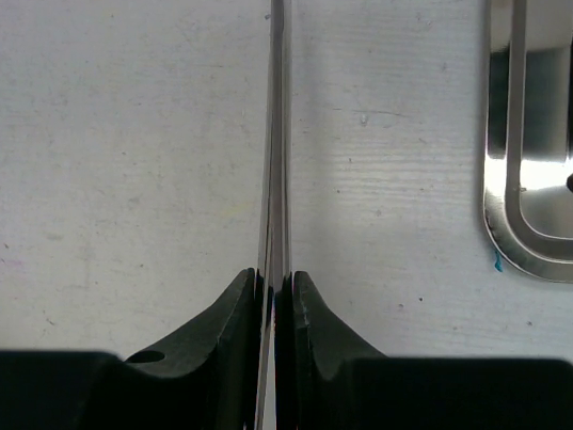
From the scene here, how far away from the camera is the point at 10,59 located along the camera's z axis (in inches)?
10.63

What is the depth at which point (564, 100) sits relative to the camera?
199 millimetres

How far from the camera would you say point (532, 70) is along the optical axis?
0.661 ft

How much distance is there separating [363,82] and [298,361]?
17.8 cm

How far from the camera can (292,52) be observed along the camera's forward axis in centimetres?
23.0

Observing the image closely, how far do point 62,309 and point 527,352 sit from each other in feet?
0.881

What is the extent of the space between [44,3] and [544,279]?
324 mm

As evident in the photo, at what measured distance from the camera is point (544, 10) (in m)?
0.200

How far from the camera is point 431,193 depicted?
8.42 inches

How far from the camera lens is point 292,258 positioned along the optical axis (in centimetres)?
22.9

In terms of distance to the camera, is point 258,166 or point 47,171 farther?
point 47,171

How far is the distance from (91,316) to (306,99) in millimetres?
184

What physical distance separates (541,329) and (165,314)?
203 millimetres

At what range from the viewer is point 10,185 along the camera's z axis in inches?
10.61

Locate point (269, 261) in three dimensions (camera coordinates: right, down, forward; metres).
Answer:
(-0.009, 0.026, 0.231)

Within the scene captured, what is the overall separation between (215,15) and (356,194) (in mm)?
129

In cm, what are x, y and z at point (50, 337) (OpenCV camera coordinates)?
(-15.0, 7.8, 26.2)

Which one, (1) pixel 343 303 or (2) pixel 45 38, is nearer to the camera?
(1) pixel 343 303

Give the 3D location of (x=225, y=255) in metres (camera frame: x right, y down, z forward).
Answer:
(-0.034, 0.023, 0.238)

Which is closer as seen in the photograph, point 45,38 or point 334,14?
point 334,14

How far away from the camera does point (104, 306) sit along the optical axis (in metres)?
0.254
